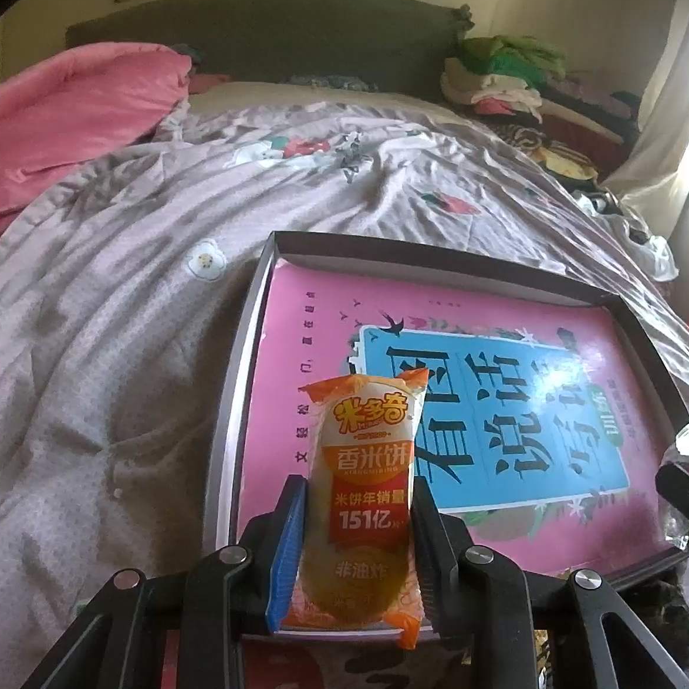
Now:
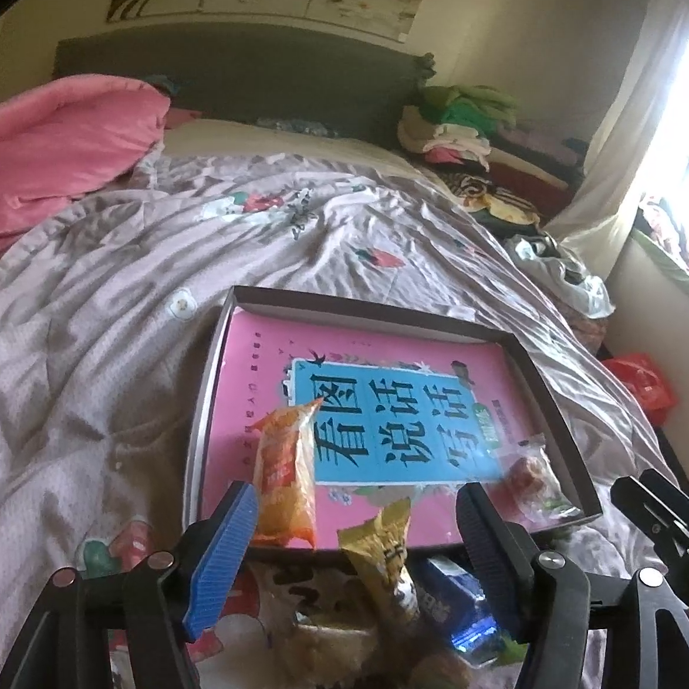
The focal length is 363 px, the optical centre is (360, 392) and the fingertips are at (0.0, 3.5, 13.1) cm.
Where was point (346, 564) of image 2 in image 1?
[450, 641]
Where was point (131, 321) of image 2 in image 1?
[137, 287]
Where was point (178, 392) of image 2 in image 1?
[197, 382]
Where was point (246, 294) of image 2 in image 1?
[293, 242]
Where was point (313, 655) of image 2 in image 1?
out of view
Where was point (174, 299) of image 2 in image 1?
[194, 253]
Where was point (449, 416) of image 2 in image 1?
[564, 403]
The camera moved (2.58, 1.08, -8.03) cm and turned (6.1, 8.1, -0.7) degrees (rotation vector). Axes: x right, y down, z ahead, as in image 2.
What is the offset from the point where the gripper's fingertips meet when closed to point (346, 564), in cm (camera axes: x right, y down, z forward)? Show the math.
In image 1: (450, 641)
Lens distortion: too large to triangulate
Estimated depth ≈ 18.8 cm
Right of the camera ≈ -0.8 cm
Down from the camera ≈ 9.6 cm
Offset = (right, down, depth) - fingertips = (-0.8, 9.6, 18.8) - (0.0, 3.5, 13.1) = (-0.8, 6.1, 5.7) cm
Would the fingertips close on that exact spot? no
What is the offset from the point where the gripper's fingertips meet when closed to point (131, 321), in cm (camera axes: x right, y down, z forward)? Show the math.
In image 1: (137, 287)
Lens distortion: too large to triangulate
Estimated depth ≈ 25.3 cm
Right of the camera ≈ -18.9 cm
Down from the camera ≈ -5.9 cm
Offset = (right, down, depth) - fingertips = (-18.9, -5.9, 25.3) - (0.0, 3.5, 13.1) = (-18.9, -9.4, 12.2) cm
Would the fingertips close on that exact spot? no
